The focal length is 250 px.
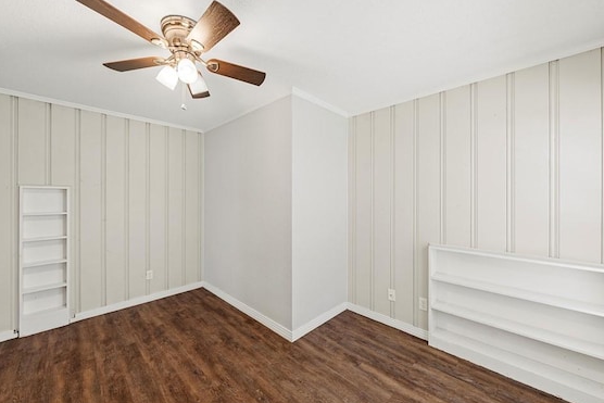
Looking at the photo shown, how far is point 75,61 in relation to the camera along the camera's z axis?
191cm

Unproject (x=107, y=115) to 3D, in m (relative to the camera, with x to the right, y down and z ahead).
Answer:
(-2.44, -1.07, 3.04)

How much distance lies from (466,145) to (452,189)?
0.42 metres

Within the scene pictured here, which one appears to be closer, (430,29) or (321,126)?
(430,29)

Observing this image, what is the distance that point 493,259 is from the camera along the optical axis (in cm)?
229

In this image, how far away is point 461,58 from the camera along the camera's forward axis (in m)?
1.99

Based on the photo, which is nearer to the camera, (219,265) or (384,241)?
(384,241)

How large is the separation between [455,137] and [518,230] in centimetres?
95

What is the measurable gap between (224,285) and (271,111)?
237 cm

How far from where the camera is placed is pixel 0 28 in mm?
1509

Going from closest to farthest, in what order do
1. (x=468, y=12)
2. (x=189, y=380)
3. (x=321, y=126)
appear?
1. (x=468, y=12)
2. (x=189, y=380)
3. (x=321, y=126)

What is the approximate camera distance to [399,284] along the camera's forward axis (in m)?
2.83

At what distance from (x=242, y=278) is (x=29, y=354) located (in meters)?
1.99

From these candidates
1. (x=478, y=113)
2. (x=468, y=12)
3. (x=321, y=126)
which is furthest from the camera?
(x=321, y=126)

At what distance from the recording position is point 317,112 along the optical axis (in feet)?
9.22

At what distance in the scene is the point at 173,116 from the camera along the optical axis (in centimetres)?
327

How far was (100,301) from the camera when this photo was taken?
3.00 metres

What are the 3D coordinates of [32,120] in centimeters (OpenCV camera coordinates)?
(-286, -86, 254)

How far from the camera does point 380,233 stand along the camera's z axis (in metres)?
2.98

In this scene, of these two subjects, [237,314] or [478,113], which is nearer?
[478,113]

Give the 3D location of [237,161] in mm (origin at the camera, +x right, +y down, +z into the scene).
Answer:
(-845, -522, 3236)

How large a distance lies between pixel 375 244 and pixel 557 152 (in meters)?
1.72

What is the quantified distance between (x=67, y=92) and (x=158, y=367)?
2.81 meters
